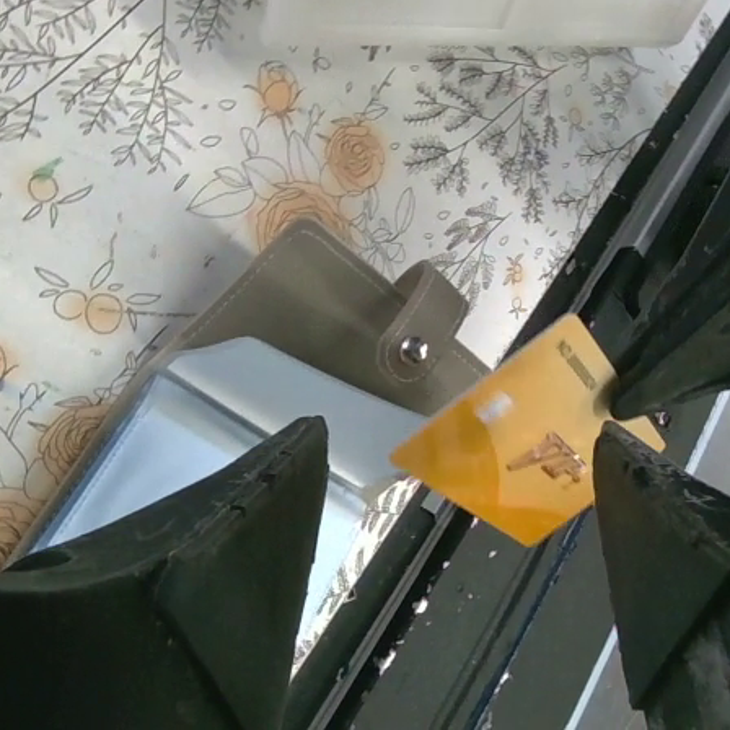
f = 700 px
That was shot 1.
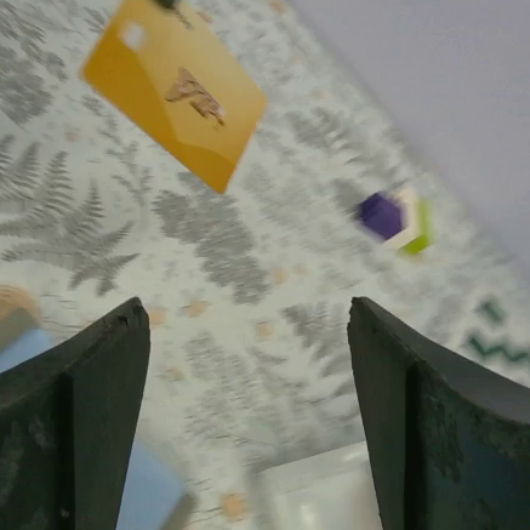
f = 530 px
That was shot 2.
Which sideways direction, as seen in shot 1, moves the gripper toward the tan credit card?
right
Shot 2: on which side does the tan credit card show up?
left
